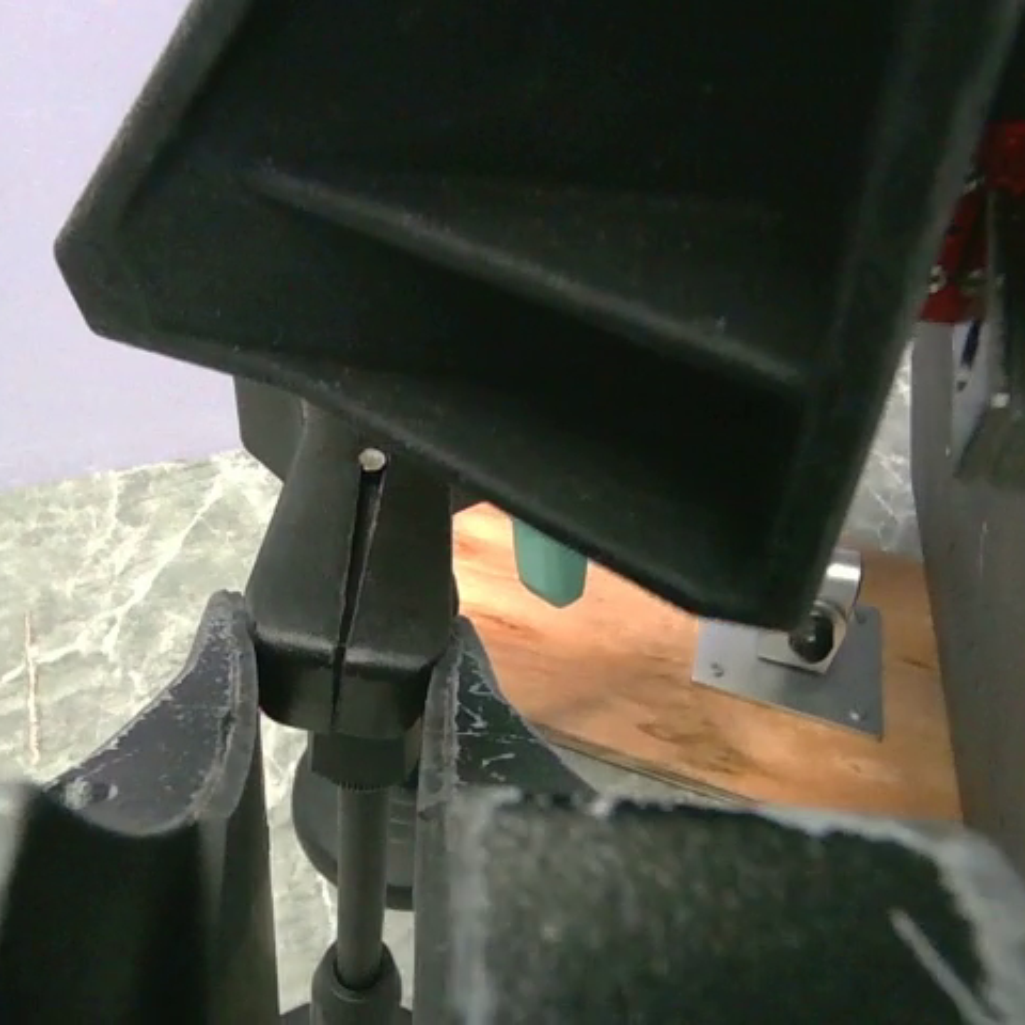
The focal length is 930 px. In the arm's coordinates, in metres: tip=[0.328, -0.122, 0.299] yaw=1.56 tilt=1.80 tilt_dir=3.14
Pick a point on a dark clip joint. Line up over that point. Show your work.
Dark clip joint: pixel (353, 620)
Where the gripper would land: (367, 626)
Offset right in the picture ≈ -0.002 m
Offset up in the picture ≈ -0.024 m
Picture right, in the arm's axes = (cos(yaw), sin(yaw)) = (cos(1.56), sin(1.56)) = (0.011, 1.000)
Picture up, in the arm's axes = (-sin(yaw), cos(yaw)) = (-1.000, 0.011)
Move = offset right × picture right + offset up × picture up = -0.002 × (0.011, 1.000) + (-0.024) × (-1.000, 0.011) = (0.024, -0.002) m
New position = tip + move = (0.328, -0.122) + (0.024, -0.002) = (0.352, -0.124) m
Length of the move = √(0.024² + (-0.002)²) = 0.024 m
Lined up before moving (within 0.02 m)? 0.024 ≥ 0.02, so no
